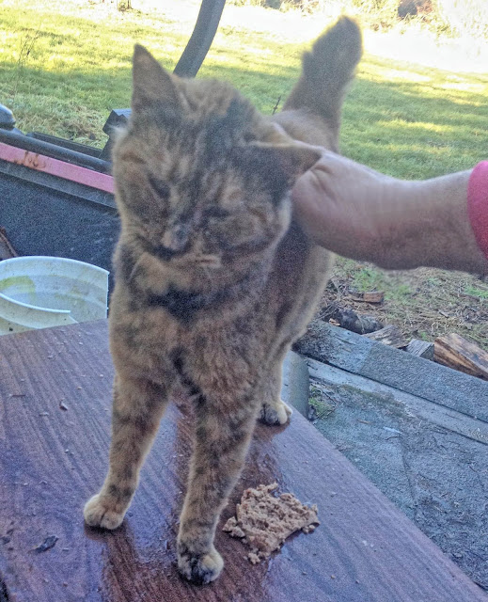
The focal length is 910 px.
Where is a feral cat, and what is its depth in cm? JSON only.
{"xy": [212, 272], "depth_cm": 68.1}
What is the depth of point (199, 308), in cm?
70.2
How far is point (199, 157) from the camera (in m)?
0.653
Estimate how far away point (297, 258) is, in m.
0.795
